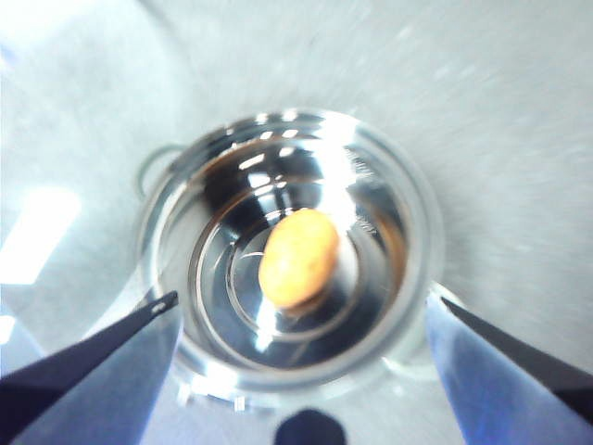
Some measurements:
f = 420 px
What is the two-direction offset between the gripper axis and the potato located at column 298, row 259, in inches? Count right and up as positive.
-0.1, -3.0

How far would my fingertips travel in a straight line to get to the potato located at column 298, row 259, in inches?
7.9

